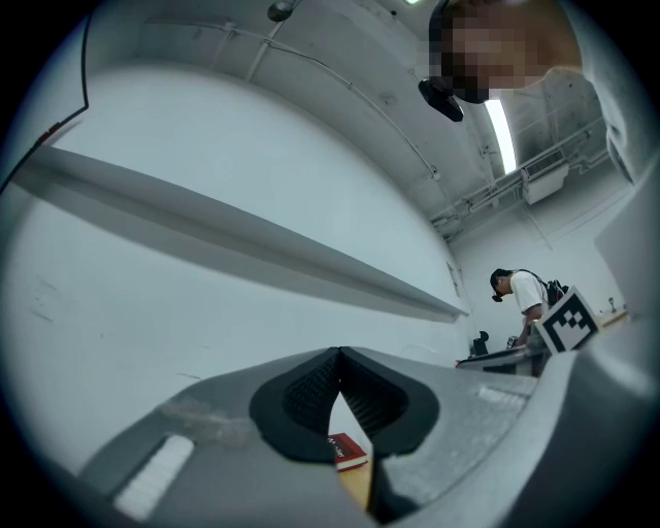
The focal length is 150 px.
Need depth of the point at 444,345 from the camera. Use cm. Estimated at 131.2 centimetres.
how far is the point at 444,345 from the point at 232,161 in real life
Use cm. Around 214.3 centimetres, point to point.
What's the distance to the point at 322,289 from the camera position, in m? It's roughly 0.673 metres from the lens.
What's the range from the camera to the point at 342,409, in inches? The depth is 18.9 inches.
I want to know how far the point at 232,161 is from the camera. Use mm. The point at 232,161 sits about 444 millimetres away.
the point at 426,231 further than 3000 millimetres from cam No
